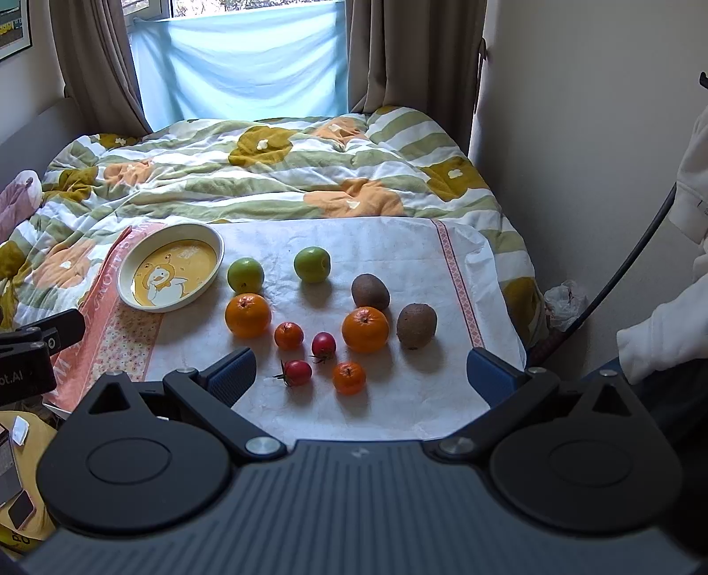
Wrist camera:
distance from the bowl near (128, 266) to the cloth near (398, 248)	47 centimetres
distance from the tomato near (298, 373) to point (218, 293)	20 centimetres
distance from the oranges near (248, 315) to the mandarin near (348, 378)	15 centimetres
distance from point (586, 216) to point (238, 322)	90 centimetres
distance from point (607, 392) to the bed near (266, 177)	107 centimetres
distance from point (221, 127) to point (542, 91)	124 centimetres
